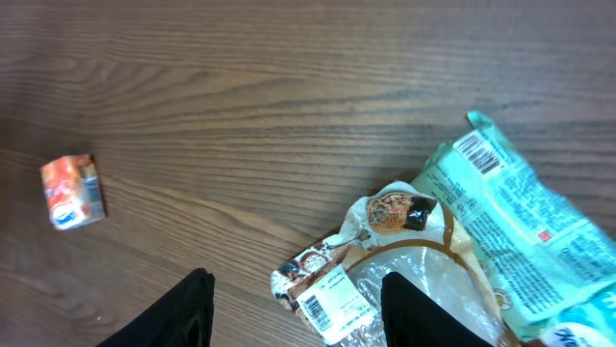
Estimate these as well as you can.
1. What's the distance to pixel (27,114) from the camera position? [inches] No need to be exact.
15 in
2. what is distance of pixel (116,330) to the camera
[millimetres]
354 mm
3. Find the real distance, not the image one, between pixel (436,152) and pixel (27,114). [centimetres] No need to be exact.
48 cm
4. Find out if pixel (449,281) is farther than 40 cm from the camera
No
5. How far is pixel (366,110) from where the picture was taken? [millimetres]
234 mm
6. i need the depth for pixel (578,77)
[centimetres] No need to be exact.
19 cm
